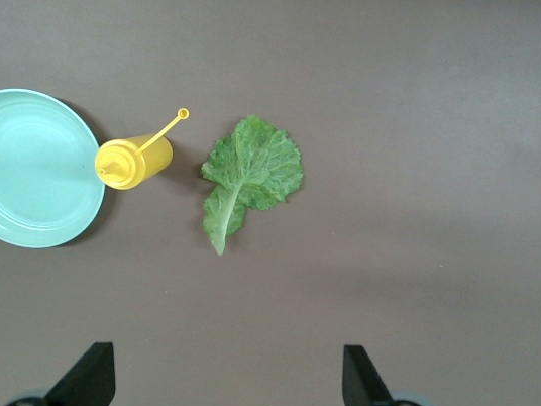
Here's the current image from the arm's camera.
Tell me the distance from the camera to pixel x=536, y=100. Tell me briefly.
The image puts pixel x=536, y=100 at a depth of 50 cm.
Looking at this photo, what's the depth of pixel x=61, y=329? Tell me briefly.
Measured from the camera, pixel x=61, y=329 is 55 cm away.
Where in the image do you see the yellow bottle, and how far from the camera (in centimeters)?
x=135, y=161, 35 cm
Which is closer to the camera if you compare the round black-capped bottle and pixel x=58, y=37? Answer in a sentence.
The camera can't see the round black-capped bottle from here.
